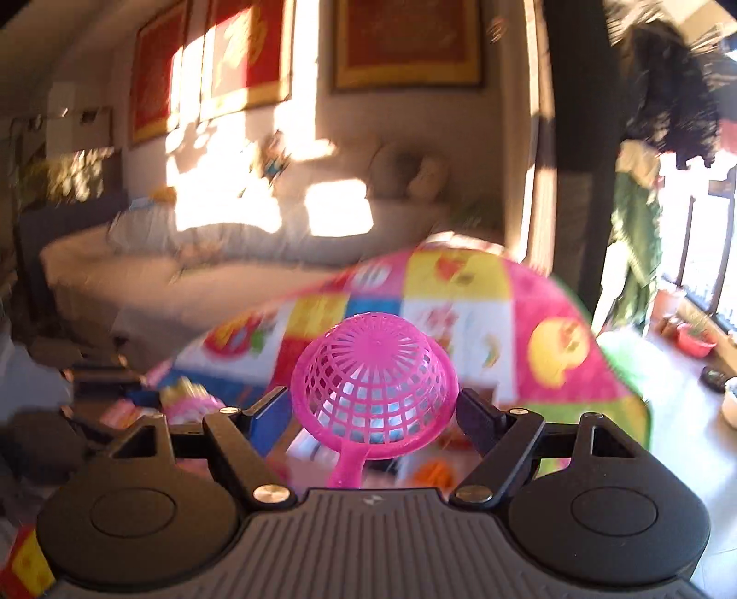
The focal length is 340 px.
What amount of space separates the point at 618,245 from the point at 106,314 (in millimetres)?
2237

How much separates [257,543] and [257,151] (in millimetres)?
1836

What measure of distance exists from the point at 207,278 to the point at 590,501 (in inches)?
56.15

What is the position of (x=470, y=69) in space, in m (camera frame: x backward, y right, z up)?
(-1.105, 0.399, 0.993)

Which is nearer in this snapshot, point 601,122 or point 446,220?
point 601,122

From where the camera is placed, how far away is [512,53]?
64.4 centimetres

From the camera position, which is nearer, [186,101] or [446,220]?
[446,220]

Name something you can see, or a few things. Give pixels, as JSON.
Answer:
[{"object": "pink strainer", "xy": [376, 369]}]

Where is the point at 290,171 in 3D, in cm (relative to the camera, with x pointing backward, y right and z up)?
(-139.8, -36.4, 62.2)

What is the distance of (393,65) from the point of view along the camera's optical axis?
120.6 centimetres

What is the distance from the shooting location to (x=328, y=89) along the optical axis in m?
1.344

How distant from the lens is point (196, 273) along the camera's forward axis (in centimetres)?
134.1

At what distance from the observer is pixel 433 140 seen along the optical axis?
50.09 inches

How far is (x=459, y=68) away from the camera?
1120mm

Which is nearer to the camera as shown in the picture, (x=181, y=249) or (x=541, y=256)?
(x=541, y=256)

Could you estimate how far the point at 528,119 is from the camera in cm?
68.9

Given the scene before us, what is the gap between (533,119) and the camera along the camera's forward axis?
0.685 m

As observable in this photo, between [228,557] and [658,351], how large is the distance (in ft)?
5.279
